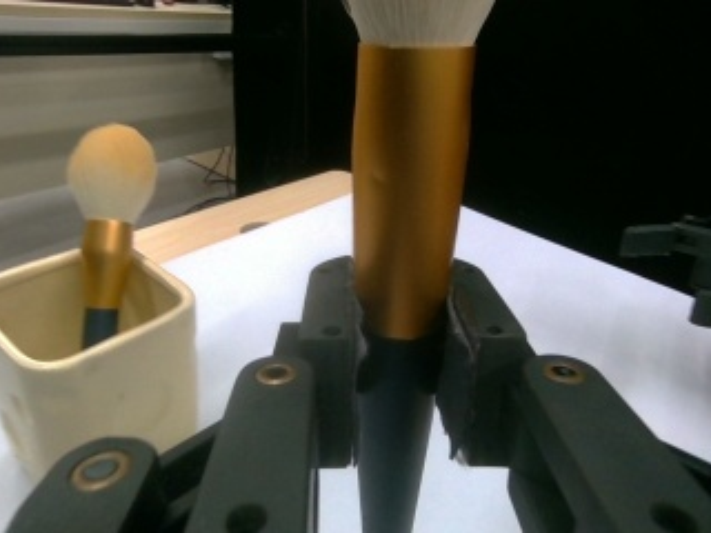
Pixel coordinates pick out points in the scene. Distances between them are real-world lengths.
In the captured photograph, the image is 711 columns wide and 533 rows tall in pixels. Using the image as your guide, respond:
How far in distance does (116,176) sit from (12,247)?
1545 mm

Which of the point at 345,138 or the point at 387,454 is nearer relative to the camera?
the point at 387,454

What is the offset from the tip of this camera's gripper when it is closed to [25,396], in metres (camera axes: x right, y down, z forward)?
(-0.144, 0.046, 0.082)

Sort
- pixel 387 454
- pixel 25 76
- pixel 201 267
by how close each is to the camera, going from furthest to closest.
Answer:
pixel 25 76
pixel 201 267
pixel 387 454

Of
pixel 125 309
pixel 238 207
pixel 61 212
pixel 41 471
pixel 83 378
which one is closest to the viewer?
pixel 83 378

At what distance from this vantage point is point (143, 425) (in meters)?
0.236

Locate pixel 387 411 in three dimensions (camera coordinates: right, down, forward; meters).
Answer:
(0.006, 0.028, 0.093)

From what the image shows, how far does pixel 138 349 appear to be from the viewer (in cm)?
21.3

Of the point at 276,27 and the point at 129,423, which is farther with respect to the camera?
the point at 276,27

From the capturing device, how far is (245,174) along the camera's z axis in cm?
152.0

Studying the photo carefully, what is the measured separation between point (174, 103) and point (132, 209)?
159.9 cm

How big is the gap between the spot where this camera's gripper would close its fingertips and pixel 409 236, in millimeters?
38

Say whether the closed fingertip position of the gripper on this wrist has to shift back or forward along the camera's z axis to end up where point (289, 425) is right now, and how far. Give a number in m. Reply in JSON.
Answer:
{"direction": "back", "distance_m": 0.055}

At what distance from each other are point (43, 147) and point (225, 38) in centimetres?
61.5

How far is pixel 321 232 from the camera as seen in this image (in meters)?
0.549

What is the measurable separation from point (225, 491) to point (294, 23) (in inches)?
60.39

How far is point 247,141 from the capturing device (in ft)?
4.793

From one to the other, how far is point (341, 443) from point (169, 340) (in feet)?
0.569

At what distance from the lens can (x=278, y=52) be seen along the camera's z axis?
4.522 ft

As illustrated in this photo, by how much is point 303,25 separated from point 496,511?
4.661 feet

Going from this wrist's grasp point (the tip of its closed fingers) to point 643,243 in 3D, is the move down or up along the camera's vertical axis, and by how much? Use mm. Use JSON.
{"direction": "up", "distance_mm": 26}

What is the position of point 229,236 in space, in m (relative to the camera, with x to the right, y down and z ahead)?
(-0.143, -0.034, 0.547)

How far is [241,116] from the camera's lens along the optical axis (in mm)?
1409

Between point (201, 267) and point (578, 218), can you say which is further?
point (578, 218)

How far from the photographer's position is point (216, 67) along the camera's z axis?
1.745m

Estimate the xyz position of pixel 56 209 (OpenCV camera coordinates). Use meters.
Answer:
(-1.000, -0.189, 1.587)

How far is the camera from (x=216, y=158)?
2052mm
